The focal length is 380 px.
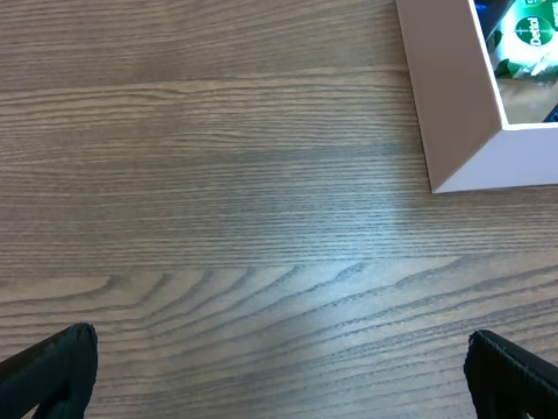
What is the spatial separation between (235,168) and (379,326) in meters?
0.15

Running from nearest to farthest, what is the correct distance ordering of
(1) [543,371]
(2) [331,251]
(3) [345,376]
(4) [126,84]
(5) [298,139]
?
(1) [543,371] < (3) [345,376] < (2) [331,251] < (5) [298,139] < (4) [126,84]

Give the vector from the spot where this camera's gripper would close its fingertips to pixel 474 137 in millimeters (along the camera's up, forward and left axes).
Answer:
(74, 112, -108)

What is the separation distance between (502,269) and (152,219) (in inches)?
10.05

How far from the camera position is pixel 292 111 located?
11.97 inches

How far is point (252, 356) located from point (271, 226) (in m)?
0.09

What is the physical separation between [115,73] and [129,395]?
252 millimetres

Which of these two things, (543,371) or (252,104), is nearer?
(543,371)

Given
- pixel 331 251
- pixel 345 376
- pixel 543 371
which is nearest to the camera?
pixel 543 371

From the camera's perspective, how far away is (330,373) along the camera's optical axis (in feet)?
0.81

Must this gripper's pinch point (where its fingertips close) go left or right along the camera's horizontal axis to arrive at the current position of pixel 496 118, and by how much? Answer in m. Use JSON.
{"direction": "right", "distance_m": 0.108}

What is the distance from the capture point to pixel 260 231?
0.911 ft

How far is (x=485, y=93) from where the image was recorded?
0.19 m

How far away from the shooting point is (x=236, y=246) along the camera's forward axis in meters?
0.28

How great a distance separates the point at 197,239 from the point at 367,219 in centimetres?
12.6

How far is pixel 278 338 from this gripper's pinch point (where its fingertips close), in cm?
16.9

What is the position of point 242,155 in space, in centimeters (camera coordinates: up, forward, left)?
(4.2, 29.5, 2.8)

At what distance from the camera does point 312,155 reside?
0.29 metres

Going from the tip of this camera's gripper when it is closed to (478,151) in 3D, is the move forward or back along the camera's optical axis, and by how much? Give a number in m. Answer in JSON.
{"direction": "forward", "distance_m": 0.113}

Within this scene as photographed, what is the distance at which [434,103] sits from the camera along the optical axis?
10.33 inches

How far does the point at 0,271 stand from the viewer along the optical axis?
0.28 m

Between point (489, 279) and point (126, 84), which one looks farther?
point (126, 84)

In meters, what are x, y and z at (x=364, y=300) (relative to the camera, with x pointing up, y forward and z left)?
(-0.063, 0.260, -0.059)

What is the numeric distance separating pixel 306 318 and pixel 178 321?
8.9cm

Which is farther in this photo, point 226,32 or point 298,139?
point 226,32

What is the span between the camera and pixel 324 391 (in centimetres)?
24.5

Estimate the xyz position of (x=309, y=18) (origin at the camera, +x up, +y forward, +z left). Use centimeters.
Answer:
(16.8, 32.9, -2.7)
